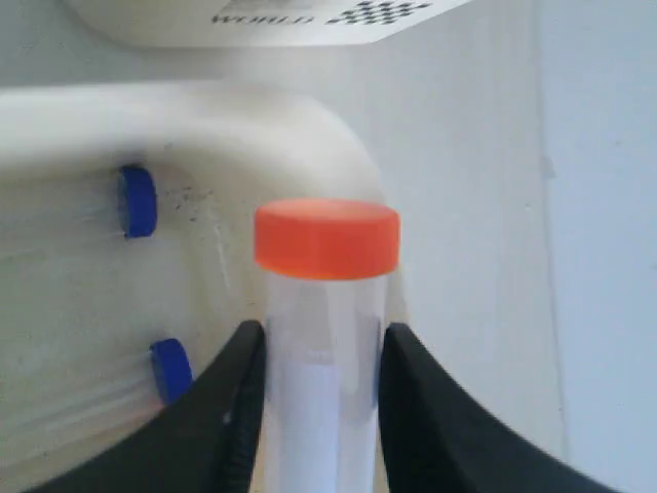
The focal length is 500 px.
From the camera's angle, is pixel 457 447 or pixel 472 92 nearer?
pixel 457 447

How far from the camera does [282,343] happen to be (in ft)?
0.340

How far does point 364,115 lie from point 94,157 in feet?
0.574

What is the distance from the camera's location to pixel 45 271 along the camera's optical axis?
24.0cm

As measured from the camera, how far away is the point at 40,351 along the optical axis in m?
0.240

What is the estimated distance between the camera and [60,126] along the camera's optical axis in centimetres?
16.1

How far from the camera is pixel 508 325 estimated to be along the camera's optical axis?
1.368 ft

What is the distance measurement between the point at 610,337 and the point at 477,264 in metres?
0.180

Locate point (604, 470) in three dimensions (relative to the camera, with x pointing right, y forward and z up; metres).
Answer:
(0.255, 0.470, -0.225)

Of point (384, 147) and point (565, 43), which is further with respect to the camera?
point (565, 43)

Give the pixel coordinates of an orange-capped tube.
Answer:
(325, 238)

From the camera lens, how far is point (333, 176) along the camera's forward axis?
20.2cm

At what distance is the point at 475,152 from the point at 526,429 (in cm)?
23.6

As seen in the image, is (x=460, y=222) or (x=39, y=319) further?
(x=460, y=222)

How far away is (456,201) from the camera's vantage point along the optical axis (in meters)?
0.377

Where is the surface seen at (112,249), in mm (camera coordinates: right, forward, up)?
(-107, 255, -11)

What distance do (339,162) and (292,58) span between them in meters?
0.133

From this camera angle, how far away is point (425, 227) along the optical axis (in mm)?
362
